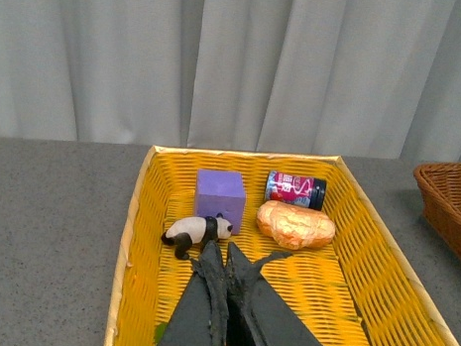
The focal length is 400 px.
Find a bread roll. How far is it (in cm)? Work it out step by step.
Location: (294, 226)
Opposite edges: (257, 218), (332, 236)
Size in the image = √((332 − 257)² + (236 − 218)²) = 77 px
Actual size ≈ 9.2 cm
Distance = focal length × actual size ÷ size in the image = 400 × 9.2 ÷ 77 = 47.8 cm
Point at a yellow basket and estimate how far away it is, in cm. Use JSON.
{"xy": [354, 289], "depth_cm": 44.3}
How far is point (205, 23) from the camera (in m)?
0.58
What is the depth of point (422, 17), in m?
0.58
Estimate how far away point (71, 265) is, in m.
0.47
